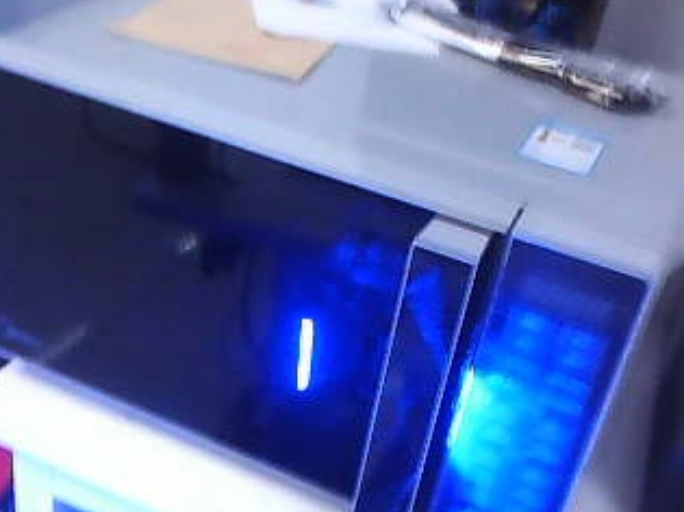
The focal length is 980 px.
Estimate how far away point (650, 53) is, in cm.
104.5
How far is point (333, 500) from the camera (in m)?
0.705
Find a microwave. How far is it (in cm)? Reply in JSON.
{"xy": [376, 274], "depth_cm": 58.3}
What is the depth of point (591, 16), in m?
0.907
